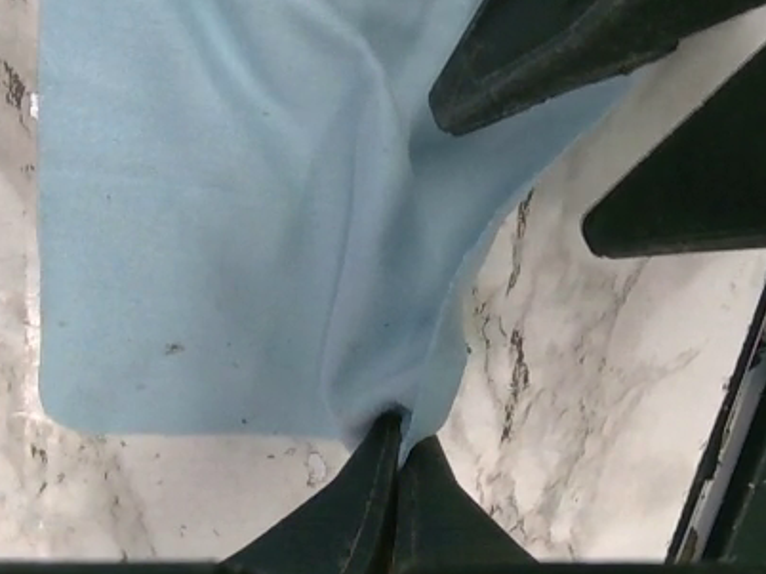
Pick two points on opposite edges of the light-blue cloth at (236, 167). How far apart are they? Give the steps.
Actual size: about 10.3 cm
Opposite edges: (39, 167), (544, 167)
Size in pixels = 544 - 39 = 505 px
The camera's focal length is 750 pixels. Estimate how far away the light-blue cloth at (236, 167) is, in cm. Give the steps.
Depth = focal length * actual size / size in pixels = 750 * 10.3 / 505 = 15.3 cm
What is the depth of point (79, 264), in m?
0.146
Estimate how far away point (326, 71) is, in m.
0.147
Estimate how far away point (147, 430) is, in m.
0.163
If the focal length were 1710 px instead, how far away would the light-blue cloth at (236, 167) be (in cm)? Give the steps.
Depth = focal length * actual size / size in pixels = 1710 * 10.3 / 505 = 34.9 cm
